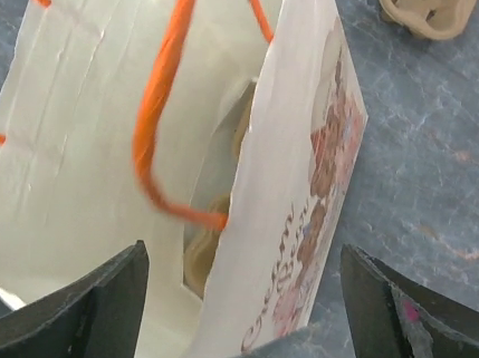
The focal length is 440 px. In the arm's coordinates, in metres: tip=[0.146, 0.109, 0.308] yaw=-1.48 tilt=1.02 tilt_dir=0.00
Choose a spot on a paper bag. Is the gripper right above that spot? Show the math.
Paper bag: at (58, 203)
Where the gripper would land: (208, 260)
Error right in the picture ≈ -0.093 m
Error up in the picture ≈ 0.033 m
Picture right, in the arm's axes = (cos(yaw), sin(yaw)) = (cos(-1.48), sin(-1.48)) = (0.091, -0.996)
Picture up, in the arm's axes = (-sin(yaw), cos(yaw)) = (0.996, 0.091)
Move = error right × picture right + error up × picture up = -0.093 × (0.091, -0.996) + 0.033 × (0.996, 0.091) = (0.024, 0.096) m
Target = tip + move = (0.146, 0.109) + (0.024, 0.096) = (0.170, 0.205) m
Length of the move = √(0.024² + 0.096²) = 0.099 m
Lined up (within 0.02 m)? 0.099 ≥ 0.02, so no
